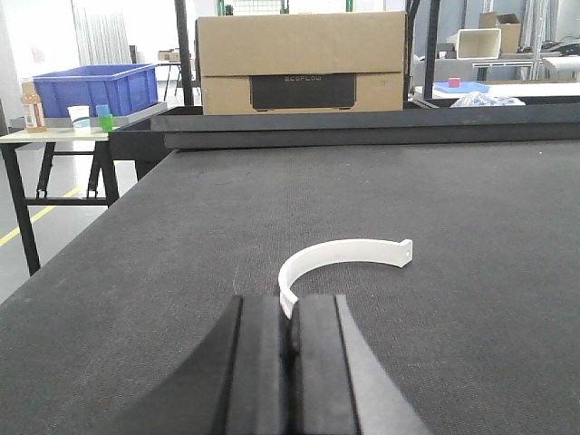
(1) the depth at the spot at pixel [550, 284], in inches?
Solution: 17.6 inches.
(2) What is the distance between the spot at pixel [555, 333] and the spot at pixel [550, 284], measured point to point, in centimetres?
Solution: 8.8 centimetres.
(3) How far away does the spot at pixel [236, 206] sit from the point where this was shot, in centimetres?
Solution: 68.9 centimetres.
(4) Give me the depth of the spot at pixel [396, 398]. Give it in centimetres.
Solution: 7.6 centimetres.
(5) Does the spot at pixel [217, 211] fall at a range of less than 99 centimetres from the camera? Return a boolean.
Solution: True
